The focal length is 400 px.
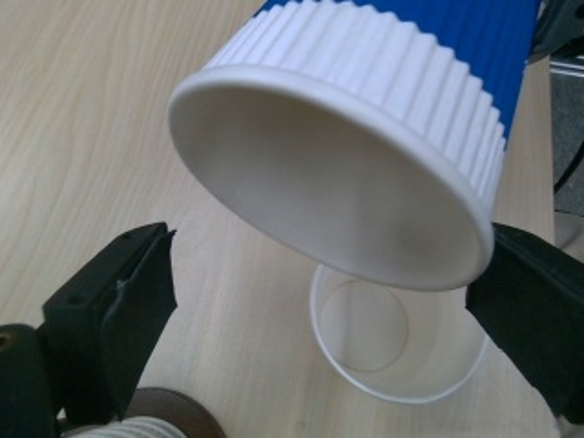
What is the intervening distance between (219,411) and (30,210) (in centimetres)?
19.4

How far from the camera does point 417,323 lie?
25.7 centimetres

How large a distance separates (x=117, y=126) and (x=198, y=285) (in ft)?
0.472

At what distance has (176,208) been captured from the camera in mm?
281

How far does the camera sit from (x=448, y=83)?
62 mm

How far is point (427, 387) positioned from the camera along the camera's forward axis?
0.799 ft

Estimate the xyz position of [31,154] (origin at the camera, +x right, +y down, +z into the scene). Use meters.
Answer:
(-0.198, -0.049, 0.294)

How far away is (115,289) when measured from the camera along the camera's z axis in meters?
0.071

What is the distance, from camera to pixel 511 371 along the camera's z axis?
0.248 metres

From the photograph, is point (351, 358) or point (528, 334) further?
point (351, 358)

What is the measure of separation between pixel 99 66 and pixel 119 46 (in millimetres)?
26

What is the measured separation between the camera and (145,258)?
0.081 metres

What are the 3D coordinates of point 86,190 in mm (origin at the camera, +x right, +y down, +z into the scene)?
(-150, -21, 284)

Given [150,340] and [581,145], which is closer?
[150,340]

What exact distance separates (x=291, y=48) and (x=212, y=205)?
9.10 inches

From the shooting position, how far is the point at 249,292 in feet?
0.857

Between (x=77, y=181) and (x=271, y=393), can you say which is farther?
(x=77, y=181)
